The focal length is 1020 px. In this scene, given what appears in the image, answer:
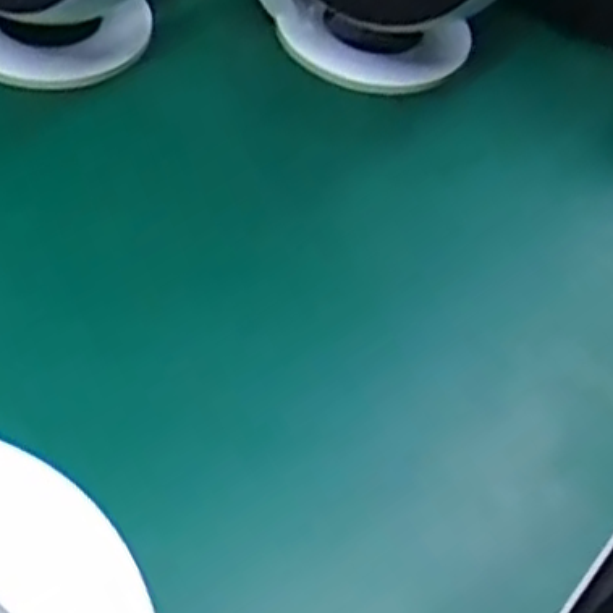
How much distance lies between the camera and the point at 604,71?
44.2 cm

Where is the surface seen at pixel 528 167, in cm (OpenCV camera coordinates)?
(8.6, -5.5, 41.2)

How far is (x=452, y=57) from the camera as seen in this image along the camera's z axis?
438 mm

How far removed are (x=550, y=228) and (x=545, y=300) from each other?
0.107ft

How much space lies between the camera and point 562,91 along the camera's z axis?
431mm

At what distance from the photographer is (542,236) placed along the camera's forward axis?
39.8 centimetres

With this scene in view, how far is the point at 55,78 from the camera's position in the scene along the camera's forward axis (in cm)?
40.7

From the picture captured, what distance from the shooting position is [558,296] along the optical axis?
38.2cm

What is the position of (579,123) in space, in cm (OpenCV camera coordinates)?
(11.0, -7.4, 42.5)

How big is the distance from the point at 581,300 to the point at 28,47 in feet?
0.784

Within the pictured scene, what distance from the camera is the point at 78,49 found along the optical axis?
41.5 cm

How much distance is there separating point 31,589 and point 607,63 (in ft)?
1.215

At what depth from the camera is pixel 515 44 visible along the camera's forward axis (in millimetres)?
448

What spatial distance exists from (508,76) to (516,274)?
98 millimetres

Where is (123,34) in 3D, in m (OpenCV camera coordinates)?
(-0.077, -0.114, 0.423)

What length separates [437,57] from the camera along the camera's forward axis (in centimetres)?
43.7
